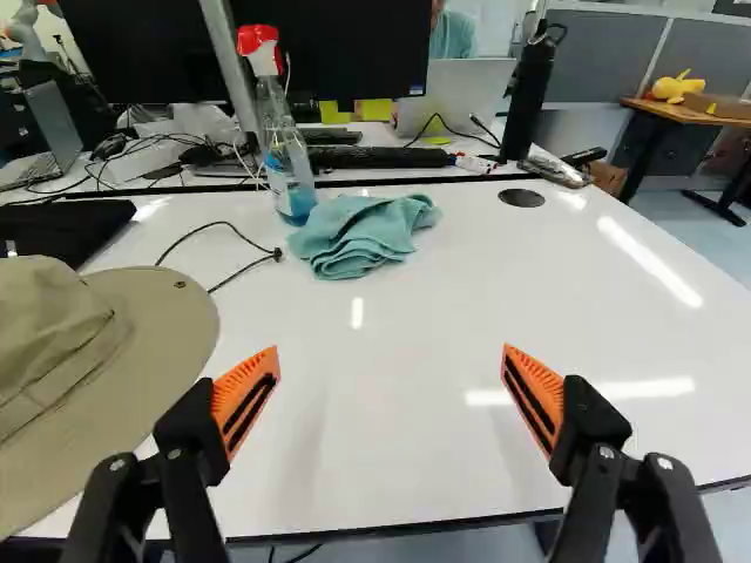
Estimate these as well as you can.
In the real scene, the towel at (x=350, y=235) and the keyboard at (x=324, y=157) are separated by 40.3 centimeters, point to point.
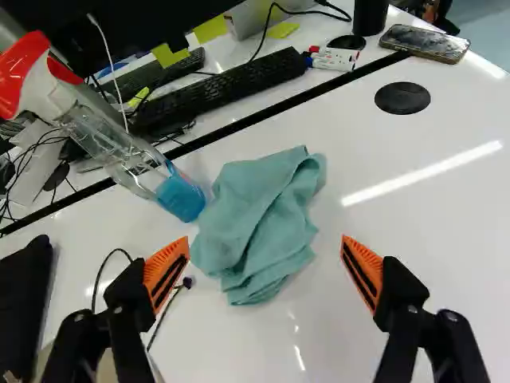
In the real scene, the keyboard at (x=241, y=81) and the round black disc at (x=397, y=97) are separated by 32.7 centimeters, point to point.
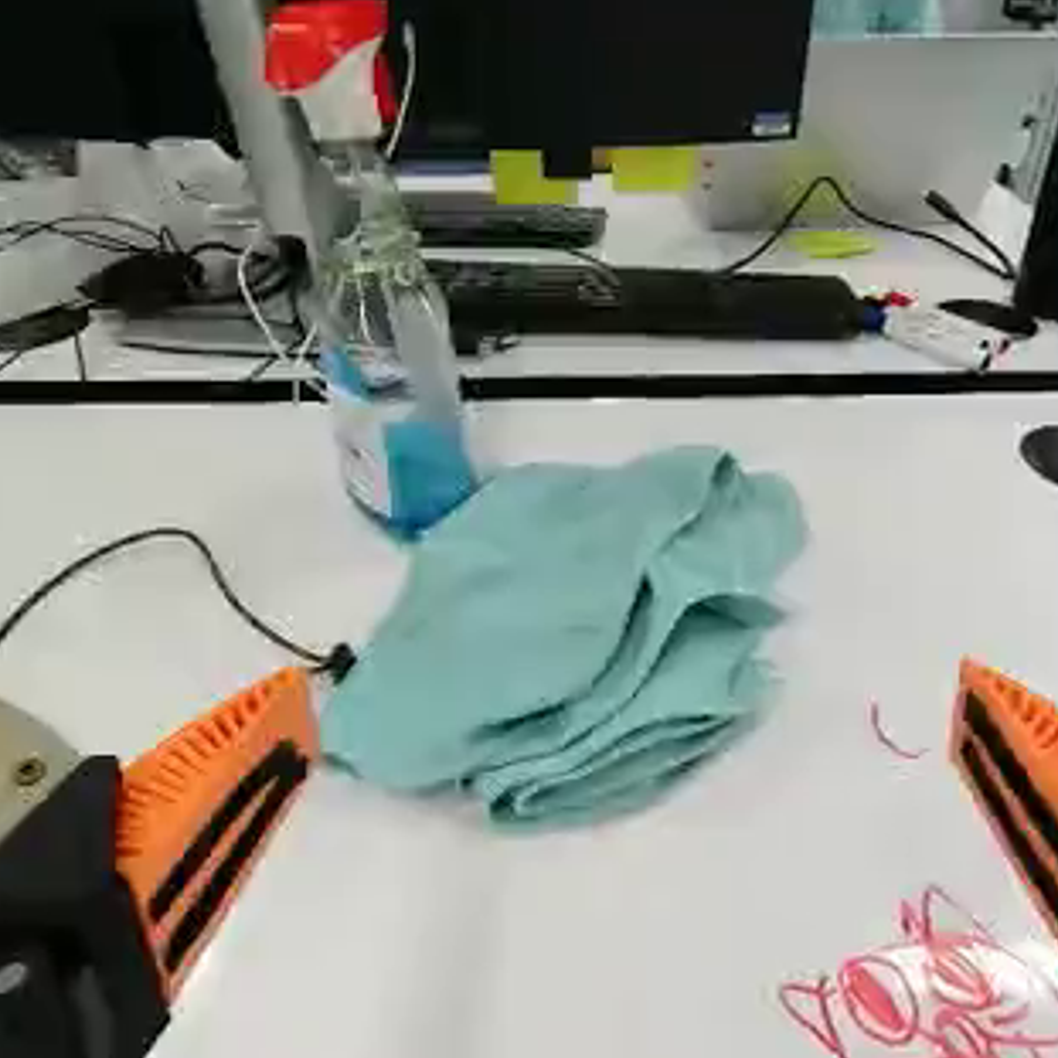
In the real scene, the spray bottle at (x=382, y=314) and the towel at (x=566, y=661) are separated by 19.5 centimeters, point to point.
